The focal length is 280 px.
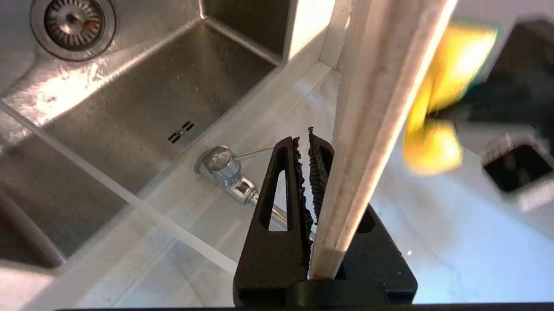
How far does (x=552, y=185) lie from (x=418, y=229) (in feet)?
1.18

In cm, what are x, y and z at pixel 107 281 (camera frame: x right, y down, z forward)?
(-26.1, 19.4, 43.2)

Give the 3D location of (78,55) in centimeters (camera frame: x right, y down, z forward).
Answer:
(-30.8, -15.8, 43.4)

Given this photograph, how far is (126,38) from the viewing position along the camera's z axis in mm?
483

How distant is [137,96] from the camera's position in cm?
49.1

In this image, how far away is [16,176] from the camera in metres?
0.40

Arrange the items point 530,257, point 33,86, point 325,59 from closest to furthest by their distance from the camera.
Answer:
1. point 33,86
2. point 530,257
3. point 325,59

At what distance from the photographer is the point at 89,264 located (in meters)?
0.39

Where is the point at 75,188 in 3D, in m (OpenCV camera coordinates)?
(-0.296, 0.046, 0.411)

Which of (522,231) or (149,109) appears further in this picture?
(522,231)

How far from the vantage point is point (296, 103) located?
0.66 metres

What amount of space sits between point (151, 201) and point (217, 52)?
319mm

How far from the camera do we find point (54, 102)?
0.44m

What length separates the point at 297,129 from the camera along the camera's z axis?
62.7 cm

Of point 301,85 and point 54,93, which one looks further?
point 301,85

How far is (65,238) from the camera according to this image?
37.8 cm

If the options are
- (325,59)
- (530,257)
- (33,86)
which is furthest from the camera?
(325,59)

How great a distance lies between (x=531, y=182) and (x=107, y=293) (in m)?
0.54

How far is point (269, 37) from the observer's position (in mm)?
547

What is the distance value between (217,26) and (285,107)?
224mm

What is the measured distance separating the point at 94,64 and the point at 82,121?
96 millimetres

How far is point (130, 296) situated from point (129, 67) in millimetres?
392

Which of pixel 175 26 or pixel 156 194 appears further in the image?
pixel 175 26
